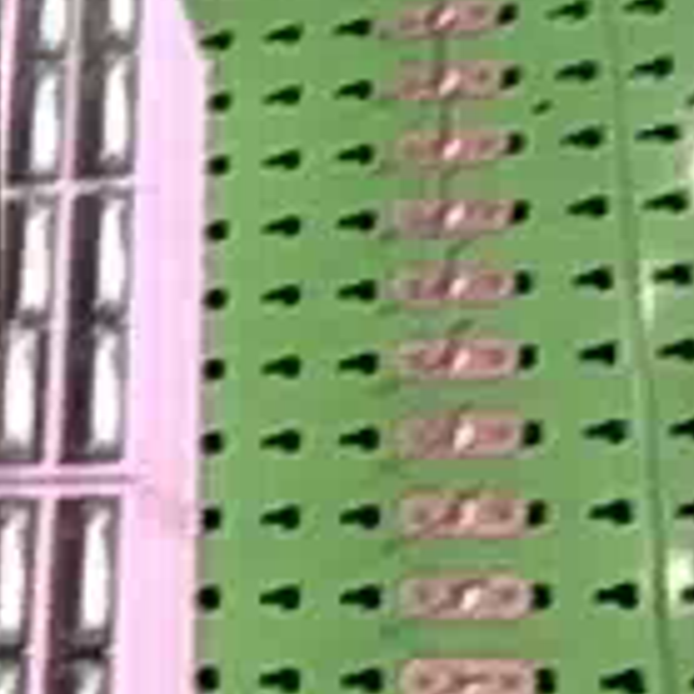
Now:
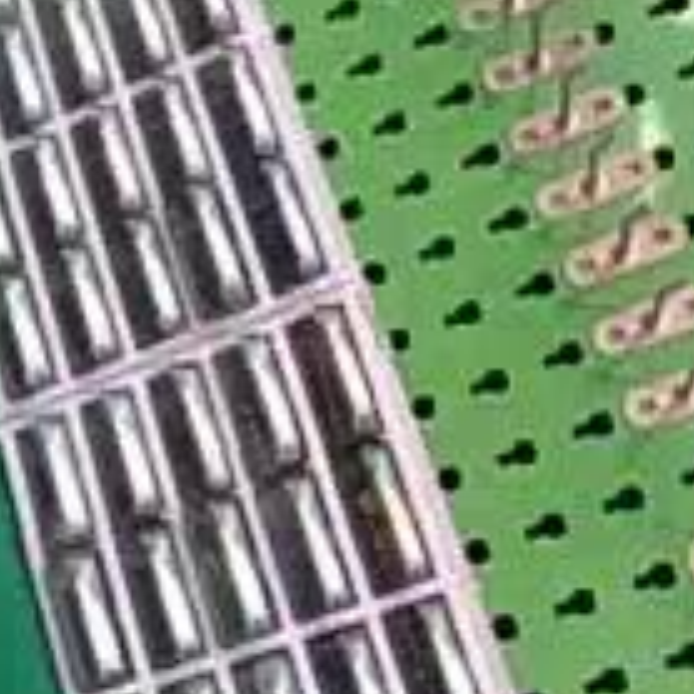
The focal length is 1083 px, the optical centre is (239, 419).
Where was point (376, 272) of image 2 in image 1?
[214, 441]
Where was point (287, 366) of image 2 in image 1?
[42, 542]
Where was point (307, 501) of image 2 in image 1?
[6, 690]
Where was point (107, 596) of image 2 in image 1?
out of view
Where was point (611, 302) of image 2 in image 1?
[430, 561]
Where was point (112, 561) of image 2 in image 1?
out of view
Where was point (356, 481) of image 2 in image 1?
[65, 686]
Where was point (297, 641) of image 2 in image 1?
out of view
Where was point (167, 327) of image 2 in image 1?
out of view
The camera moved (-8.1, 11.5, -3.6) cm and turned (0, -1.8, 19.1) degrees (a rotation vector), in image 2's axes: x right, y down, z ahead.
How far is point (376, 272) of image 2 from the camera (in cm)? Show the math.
In image 1: (214, 441)
Lens distortion: small
With the camera's turn undone = (214, 441) rotated by (0, 1.8, -19.1) degrees = (256, 442)
Disparity in y = 442 − 272 = 170 px
Pixels from centre = 442 − 419 = 23 px
Depth = (focal length × move down − pixels from centre × move ahead) / disparity = (1083 × 11.5 − 23 × (-3.6)) / 170 = (12454.5 − (-82.8)) / 170 = 12537.3 / 170 = 73.7 cm
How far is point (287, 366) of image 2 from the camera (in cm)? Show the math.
In image 1: (42, 542)
Lens distortion: small
With the camera's turn undone = (42, 542) rotated by (0, 1.8, -19.1) degrees = (127, 593)
Disparity in y = 593 − 366 = 227 px
Pixels from centre = 593 − 419 = 174 px
Depth = (focal length × move down − pixels from centre × move ahead) / disparity = (1083 × 11.5 − 174 × (-3.6)) / 227 = (12454.5 − (-626.4)) / 227 = 13080.9 / 227 = 57.6 cm
